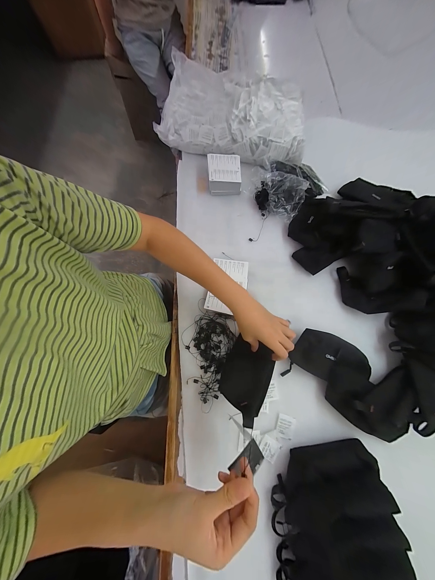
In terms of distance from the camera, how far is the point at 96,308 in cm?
26.0

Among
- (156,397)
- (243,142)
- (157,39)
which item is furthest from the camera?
(157,39)

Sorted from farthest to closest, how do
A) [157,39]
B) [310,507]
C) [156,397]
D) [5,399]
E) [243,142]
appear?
[157,39] > [243,142] > [156,397] > [310,507] > [5,399]

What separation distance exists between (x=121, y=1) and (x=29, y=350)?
1599mm

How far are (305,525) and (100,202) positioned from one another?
619 millimetres

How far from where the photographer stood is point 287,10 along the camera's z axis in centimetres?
91.0

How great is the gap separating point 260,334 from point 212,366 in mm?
145

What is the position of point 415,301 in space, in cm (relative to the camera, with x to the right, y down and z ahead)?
(45.1, 2.6, 42.9)

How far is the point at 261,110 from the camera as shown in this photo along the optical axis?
0.54 metres

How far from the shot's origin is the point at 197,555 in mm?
189

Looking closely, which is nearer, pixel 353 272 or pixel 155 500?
pixel 155 500

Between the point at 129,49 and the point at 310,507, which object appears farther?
the point at 129,49

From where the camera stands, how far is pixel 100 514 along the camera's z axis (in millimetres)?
223

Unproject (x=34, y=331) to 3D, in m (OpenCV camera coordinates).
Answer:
(-0.187, 0.043, 0.192)

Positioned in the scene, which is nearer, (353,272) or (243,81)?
(353,272)

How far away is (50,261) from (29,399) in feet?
0.48

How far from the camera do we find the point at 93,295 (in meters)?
0.25

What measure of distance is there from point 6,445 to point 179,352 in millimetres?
274

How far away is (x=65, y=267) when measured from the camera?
230 mm

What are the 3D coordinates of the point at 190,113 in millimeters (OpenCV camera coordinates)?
(-76, -498, 532)

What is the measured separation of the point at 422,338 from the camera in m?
0.43

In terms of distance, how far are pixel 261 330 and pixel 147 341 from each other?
221 millimetres

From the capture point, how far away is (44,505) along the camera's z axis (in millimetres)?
234
